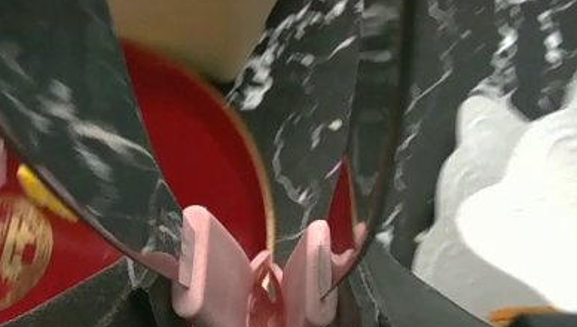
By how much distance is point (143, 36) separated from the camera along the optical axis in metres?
0.398

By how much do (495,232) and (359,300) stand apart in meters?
0.125

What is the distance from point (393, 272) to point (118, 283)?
0.043 meters

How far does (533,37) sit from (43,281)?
0.365m

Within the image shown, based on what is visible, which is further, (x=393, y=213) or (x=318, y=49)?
(x=318, y=49)

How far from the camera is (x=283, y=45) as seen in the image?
443mm

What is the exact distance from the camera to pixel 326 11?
0.467m

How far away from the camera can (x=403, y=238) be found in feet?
1.191

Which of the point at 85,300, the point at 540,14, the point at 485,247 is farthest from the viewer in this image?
the point at 540,14

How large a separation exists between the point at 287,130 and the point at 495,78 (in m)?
0.153

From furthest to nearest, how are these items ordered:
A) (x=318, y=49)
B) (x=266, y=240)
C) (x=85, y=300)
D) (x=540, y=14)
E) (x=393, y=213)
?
(x=540, y=14) → (x=318, y=49) → (x=393, y=213) → (x=266, y=240) → (x=85, y=300)

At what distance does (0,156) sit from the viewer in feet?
1.151

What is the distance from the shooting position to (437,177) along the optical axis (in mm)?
388

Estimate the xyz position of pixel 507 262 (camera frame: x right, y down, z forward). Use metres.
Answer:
(0.068, 0.030, 0.199)

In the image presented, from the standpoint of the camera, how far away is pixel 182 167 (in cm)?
37.6

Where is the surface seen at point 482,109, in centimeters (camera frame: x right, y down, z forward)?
(11.7, -3.3, 38.8)

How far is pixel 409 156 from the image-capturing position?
39.6 cm

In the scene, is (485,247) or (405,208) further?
(405,208)

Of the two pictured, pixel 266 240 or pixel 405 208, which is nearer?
pixel 266 240

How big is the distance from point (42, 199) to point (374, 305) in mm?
294

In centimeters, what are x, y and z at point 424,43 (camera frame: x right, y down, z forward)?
(9.7, -8.5, 45.5)

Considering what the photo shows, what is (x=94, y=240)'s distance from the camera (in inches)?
13.58

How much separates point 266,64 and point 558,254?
0.262m
